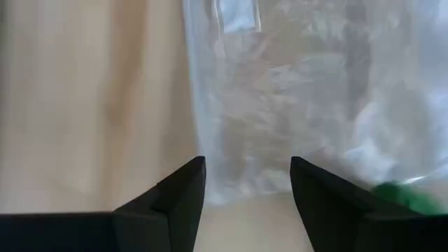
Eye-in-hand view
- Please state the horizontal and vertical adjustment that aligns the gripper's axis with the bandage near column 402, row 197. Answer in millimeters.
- Right by 85 millimeters and down by 24 millimeters.
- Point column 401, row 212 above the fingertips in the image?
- No.
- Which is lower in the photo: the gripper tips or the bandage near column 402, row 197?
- The bandage near column 402, row 197.
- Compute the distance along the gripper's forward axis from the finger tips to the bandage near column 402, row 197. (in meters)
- 0.006 meters.
